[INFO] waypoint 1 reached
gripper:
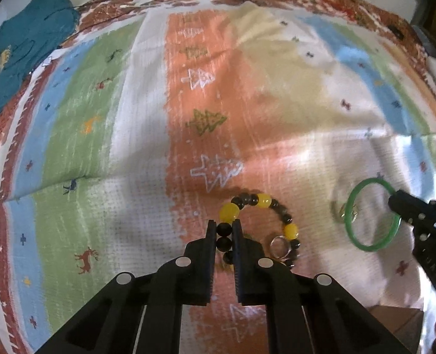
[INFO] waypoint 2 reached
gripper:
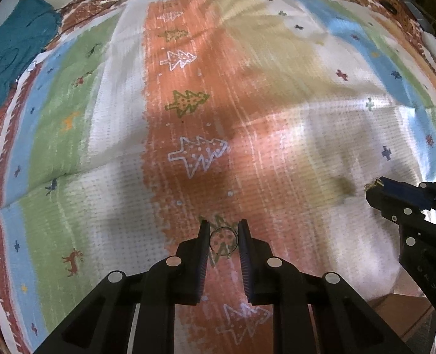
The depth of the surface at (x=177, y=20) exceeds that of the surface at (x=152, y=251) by 0.09 m.
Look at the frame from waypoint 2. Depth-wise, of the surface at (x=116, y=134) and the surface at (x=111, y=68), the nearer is the surface at (x=116, y=134).
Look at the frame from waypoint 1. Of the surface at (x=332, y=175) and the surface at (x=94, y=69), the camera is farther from the surface at (x=94, y=69).
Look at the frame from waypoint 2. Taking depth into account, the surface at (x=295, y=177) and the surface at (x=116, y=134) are 0.16 m apart.
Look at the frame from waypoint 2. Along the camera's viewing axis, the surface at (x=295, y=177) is 0.14 m out.
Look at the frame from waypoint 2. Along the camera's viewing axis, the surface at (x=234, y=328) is 0.11 m out.
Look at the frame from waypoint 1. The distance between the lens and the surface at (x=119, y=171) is 0.16 m.
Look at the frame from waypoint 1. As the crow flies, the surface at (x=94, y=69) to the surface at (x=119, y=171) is 0.23 m.
